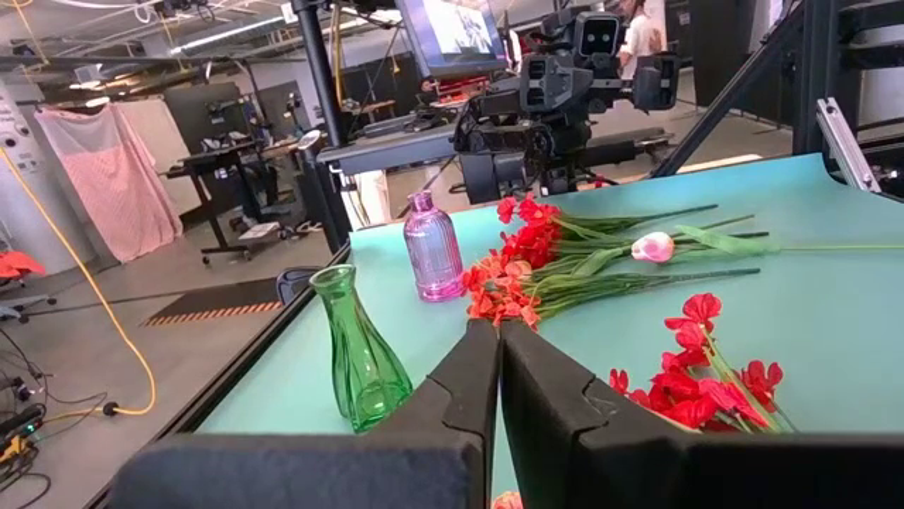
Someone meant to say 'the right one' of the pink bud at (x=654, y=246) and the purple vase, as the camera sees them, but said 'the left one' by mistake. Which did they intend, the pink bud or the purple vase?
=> The pink bud
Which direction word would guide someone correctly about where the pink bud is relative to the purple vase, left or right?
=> Right
